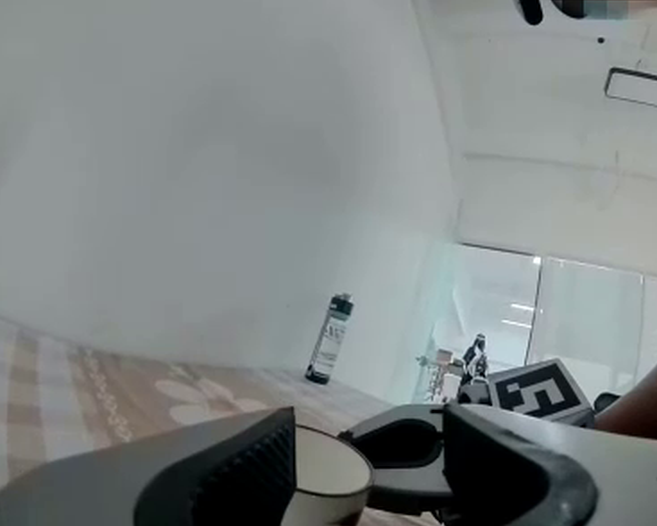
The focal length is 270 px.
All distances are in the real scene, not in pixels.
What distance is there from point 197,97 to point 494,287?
293.9 centimetres

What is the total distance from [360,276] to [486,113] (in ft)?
6.680

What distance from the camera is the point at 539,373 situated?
0.489 feet

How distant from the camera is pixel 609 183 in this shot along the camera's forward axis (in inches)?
65.39

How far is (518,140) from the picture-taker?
1.937m

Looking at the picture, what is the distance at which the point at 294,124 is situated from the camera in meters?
0.628

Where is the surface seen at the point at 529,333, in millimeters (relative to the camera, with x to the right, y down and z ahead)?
(2128, 772, 2349)

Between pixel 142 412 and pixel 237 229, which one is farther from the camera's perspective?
pixel 237 229

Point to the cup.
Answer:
(323, 503)

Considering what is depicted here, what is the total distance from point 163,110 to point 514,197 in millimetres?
2739

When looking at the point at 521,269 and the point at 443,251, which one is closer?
the point at 443,251

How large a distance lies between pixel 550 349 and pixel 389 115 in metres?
2.897

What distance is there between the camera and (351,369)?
1.059m

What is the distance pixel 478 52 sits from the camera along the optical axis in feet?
5.136

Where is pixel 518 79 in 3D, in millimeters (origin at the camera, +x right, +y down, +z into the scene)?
(1422, -1485, 1560)

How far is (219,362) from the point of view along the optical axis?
0.564 meters

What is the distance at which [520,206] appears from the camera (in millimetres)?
2159

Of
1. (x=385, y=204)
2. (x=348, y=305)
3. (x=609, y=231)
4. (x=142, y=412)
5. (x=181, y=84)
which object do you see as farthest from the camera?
(x=609, y=231)
